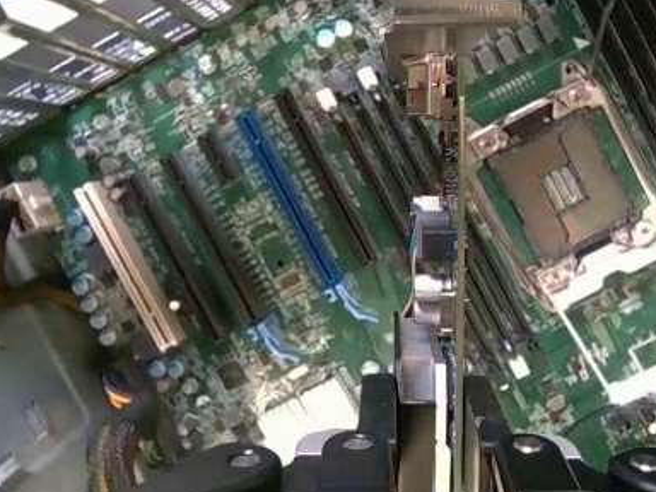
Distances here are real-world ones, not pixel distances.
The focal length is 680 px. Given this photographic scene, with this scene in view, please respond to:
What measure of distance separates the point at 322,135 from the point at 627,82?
0.469 ft

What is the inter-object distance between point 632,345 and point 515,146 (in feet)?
0.36

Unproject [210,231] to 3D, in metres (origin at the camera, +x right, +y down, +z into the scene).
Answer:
(-0.054, -0.007, 0.319)

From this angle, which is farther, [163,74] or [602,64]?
[163,74]

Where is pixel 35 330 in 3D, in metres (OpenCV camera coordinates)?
(-0.130, 0.037, 0.311)

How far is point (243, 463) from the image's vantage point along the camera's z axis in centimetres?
10.4

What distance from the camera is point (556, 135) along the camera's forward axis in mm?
302

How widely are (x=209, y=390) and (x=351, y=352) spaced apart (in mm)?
72

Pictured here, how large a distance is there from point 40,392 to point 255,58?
17.4 centimetres

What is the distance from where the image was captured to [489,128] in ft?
0.99

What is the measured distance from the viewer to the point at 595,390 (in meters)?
0.32

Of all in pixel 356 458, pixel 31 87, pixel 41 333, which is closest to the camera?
pixel 356 458

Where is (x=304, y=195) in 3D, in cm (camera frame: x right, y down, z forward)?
(-1.0, -2.4, 31.9)

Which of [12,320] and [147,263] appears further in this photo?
[147,263]

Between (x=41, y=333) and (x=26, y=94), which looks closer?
(x=26, y=94)

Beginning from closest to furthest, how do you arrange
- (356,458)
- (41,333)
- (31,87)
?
(356,458)
(31,87)
(41,333)

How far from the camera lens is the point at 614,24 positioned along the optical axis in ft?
0.96

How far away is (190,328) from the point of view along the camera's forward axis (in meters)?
0.33

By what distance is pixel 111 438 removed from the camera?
10.41 inches

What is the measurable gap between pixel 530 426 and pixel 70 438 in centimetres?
20.8

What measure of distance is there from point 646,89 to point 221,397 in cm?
24.8

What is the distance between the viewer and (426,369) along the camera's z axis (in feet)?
0.46

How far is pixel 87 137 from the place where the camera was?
1.080ft
